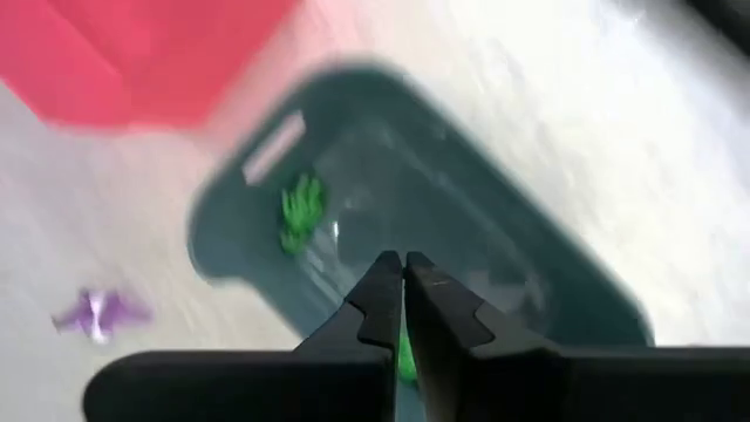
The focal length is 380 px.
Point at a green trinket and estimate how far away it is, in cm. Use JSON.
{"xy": [302, 211], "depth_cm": 18.3}
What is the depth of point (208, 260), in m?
0.144
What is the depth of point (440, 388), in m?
0.074
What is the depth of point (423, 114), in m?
0.179
